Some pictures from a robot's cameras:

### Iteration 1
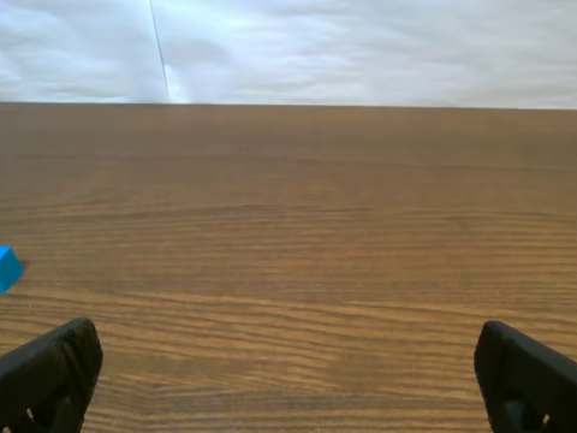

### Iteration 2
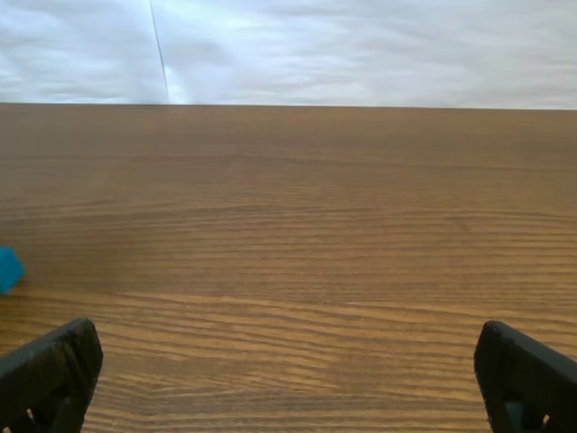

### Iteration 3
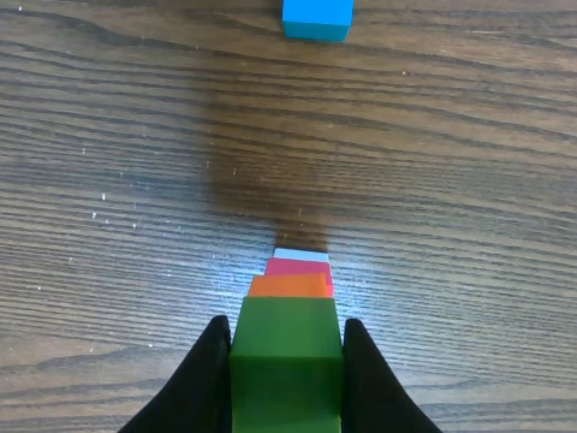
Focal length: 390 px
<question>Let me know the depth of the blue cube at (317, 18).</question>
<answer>I'd say 146 mm.</answer>
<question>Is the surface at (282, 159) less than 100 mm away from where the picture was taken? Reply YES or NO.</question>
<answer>NO</answer>
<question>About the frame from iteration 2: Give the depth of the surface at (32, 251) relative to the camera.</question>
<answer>The camera is 349 mm from the surface at (32, 251).</answer>
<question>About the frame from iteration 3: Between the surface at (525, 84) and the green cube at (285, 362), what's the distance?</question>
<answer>Looks like 164 mm.</answer>
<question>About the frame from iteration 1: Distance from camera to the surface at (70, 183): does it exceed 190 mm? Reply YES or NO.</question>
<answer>YES</answer>
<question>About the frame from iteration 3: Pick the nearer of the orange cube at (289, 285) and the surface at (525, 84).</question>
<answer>The orange cube at (289, 285) is closest.</answer>
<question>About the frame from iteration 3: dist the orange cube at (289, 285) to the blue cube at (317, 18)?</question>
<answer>Close to 99 mm.</answer>
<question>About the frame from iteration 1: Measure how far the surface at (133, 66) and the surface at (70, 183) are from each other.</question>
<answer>~238 mm</answer>
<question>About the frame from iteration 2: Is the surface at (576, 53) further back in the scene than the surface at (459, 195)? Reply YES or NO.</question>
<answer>YES</answer>
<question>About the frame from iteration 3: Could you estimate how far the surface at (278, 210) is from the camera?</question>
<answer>Close to 187 mm.</answer>
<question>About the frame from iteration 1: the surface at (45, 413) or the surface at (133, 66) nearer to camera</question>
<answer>The surface at (45, 413), it seems.</answer>
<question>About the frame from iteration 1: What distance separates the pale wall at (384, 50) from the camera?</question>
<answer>The camera is 544 mm from the pale wall at (384, 50).</answer>
